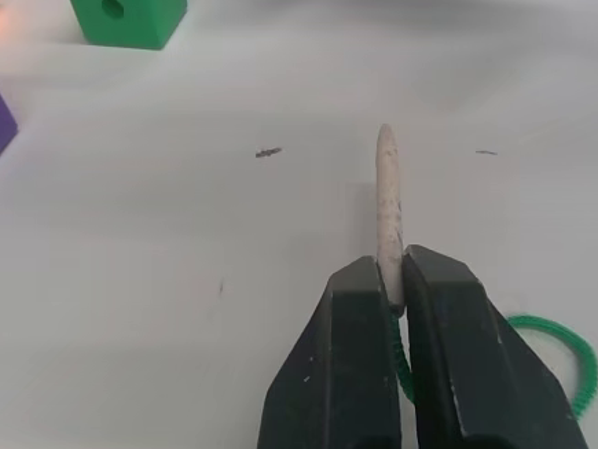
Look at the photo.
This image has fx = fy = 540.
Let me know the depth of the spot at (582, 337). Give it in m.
0.11m.
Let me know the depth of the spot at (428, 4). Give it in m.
0.20m.
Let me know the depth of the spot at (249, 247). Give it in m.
0.13m.
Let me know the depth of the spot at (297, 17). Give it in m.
0.20m.
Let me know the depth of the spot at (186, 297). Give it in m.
0.13m.
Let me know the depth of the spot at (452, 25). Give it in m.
0.19m.
